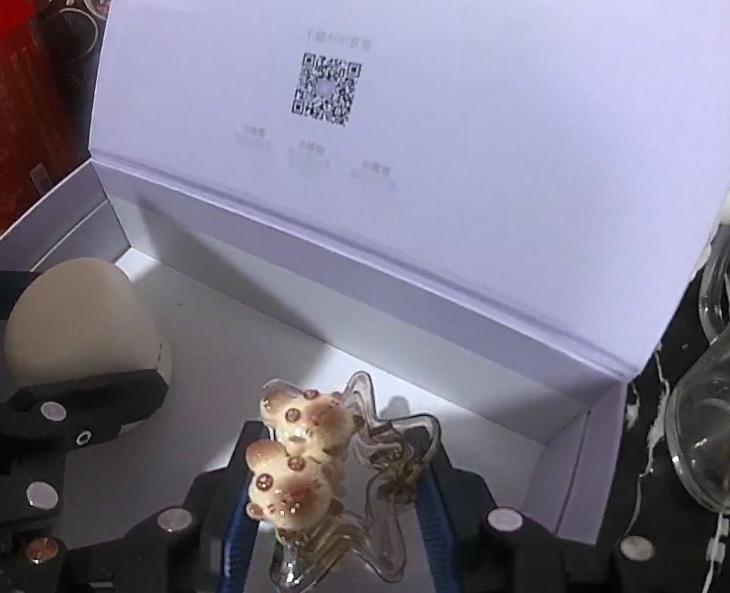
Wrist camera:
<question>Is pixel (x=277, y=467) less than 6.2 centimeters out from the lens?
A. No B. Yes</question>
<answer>A</answer>
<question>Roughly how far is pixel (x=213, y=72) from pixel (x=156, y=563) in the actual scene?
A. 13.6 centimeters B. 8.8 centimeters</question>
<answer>A</answer>
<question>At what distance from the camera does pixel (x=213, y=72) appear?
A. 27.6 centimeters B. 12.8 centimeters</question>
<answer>B</answer>
